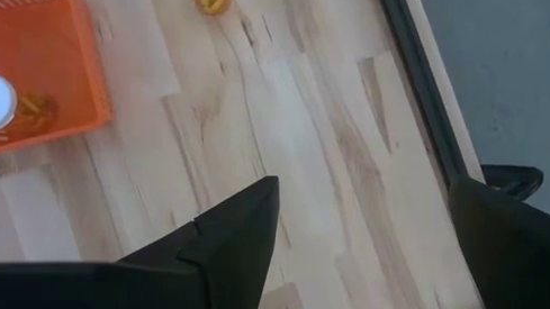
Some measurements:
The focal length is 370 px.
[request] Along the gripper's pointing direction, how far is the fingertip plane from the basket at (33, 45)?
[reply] 25.1 centimeters in the pointing direction.
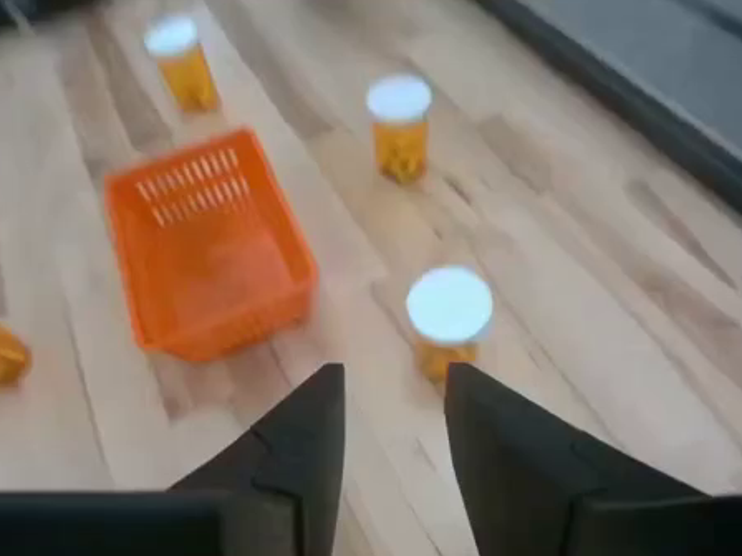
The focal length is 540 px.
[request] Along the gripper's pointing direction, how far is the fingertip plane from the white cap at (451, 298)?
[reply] 17.0 centimeters in the pointing direction.
